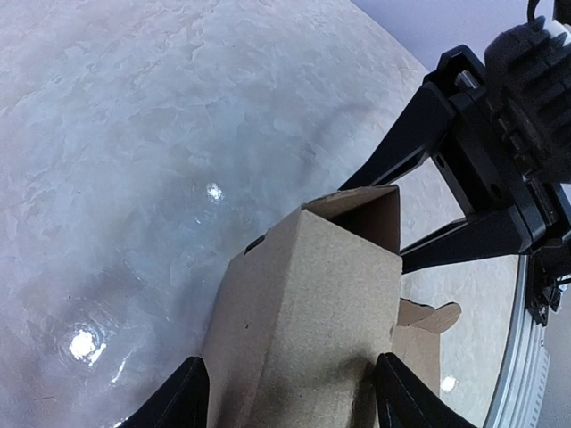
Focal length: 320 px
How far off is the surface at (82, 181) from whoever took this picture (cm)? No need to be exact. 16 cm.
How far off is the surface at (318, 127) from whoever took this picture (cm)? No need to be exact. 26 cm.
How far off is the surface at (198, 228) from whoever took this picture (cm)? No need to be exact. 18 cm.
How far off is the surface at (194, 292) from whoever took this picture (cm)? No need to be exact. 17 cm.
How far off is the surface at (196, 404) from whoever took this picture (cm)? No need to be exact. 8 cm.
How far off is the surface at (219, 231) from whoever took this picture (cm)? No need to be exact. 19 cm.
